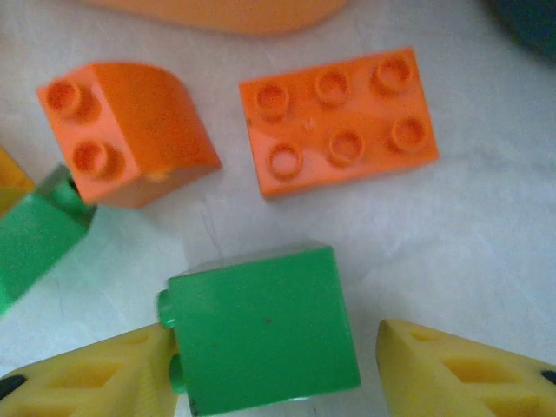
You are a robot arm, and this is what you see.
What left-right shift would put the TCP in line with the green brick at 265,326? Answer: 0.3 cm left.
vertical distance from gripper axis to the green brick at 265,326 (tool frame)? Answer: 1.7 cm up.
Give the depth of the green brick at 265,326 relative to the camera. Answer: Approx. 7.4 cm.
